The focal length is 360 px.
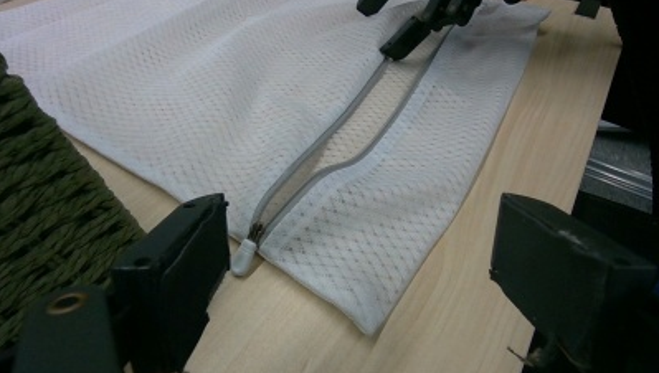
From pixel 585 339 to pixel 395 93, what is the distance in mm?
258

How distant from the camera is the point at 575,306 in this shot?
6.7 cm

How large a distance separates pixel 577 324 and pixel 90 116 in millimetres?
327

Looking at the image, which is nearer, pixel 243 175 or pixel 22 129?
pixel 22 129

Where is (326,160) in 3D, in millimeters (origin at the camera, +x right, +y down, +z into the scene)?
(-2, -18, 248)

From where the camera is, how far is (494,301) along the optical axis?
0.605 feet

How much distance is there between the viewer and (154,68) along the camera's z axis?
323mm

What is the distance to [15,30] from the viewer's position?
36.4 cm

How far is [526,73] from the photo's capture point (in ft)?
1.06

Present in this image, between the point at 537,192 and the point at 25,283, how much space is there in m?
0.27

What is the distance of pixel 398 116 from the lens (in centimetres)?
27.9

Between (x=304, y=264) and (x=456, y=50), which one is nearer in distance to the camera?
(x=304, y=264)

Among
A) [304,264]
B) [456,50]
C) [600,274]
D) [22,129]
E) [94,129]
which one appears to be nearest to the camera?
[600,274]

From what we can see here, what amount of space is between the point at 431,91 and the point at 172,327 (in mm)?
279

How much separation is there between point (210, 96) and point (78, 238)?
6.86 inches

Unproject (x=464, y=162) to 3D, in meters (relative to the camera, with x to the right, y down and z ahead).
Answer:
(0.094, -0.017, 0.248)

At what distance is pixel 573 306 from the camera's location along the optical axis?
6.7 centimetres

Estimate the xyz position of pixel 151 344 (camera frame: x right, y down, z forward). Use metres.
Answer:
(-0.034, 0.030, 0.067)

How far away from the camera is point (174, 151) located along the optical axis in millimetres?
255

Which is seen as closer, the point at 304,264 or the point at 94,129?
the point at 304,264

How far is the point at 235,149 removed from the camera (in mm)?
254

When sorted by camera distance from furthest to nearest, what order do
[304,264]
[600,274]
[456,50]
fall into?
1. [456,50]
2. [304,264]
3. [600,274]

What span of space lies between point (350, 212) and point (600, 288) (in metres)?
0.16
